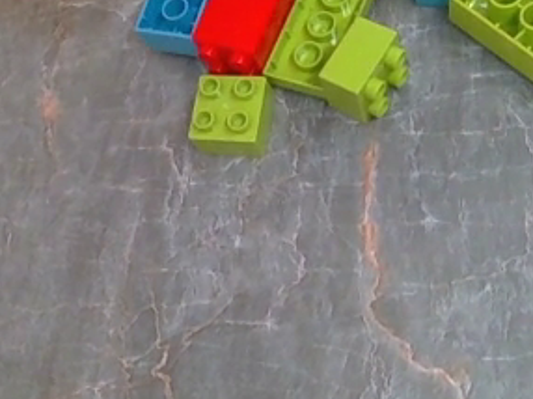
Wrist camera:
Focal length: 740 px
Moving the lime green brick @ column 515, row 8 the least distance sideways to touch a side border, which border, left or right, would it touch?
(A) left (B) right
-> B
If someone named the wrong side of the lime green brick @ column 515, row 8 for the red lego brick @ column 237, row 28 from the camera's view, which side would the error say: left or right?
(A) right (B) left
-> A
